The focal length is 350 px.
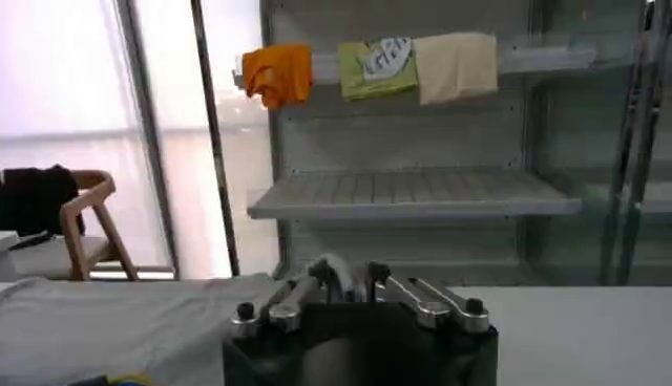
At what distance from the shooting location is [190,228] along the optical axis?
1.761 m

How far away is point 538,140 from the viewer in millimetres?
1171

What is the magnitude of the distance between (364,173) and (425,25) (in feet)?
1.809

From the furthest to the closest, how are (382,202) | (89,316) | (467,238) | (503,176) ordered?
(467,238), (503,176), (382,202), (89,316)

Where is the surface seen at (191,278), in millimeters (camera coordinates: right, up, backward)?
(-792, -420, -1849)

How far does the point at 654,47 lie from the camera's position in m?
0.685

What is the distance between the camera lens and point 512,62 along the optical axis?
0.840 metres

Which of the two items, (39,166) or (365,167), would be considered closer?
(365,167)

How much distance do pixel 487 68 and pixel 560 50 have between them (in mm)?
186

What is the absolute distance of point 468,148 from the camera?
1.251 metres

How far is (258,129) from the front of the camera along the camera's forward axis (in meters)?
1.459

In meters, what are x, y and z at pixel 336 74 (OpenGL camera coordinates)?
(-0.009, 0.322, -0.898)

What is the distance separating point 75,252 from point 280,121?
2.839ft

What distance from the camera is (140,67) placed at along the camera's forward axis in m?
1.577

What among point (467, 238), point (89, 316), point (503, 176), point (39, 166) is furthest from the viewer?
point (39, 166)

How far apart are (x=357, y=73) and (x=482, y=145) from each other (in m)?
0.607

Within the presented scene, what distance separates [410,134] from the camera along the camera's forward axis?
49.68 inches

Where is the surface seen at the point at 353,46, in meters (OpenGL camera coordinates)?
(0.034, 0.387, -0.877)

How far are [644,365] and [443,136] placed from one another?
3.376 ft

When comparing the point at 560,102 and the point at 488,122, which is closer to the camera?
the point at 560,102

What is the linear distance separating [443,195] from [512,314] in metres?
0.646

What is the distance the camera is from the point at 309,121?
1.289 m

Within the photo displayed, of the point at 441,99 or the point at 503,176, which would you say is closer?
the point at 441,99
